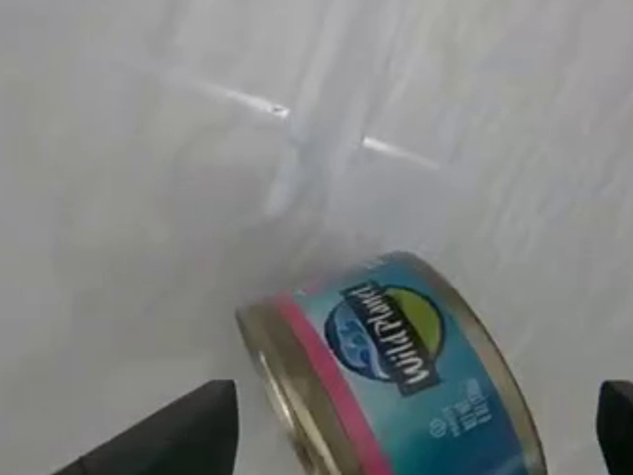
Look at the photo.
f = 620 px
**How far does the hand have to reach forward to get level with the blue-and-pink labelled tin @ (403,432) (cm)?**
Approx. 0.9 cm

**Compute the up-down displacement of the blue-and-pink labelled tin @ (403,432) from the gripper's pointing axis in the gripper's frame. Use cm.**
1.1 cm down

